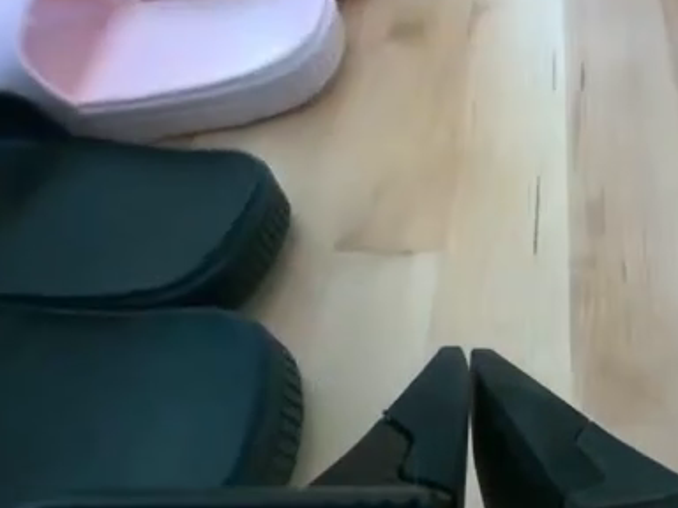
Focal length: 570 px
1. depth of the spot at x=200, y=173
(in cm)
Roughly 24.0 centimeters.
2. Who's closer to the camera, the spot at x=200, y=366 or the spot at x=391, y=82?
The spot at x=200, y=366.
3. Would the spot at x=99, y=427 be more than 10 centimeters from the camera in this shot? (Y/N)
Y.
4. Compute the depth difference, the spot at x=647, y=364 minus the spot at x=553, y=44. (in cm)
Roughly -10.0 centimeters.
